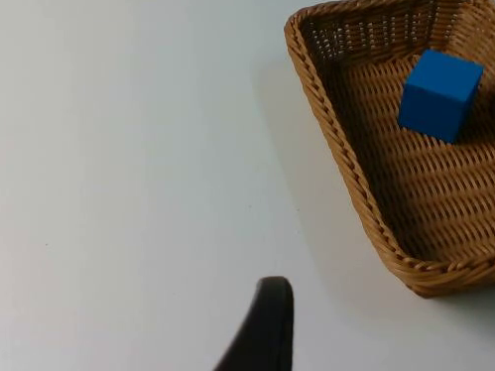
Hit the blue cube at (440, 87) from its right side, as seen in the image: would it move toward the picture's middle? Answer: yes
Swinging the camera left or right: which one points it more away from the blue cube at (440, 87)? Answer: left
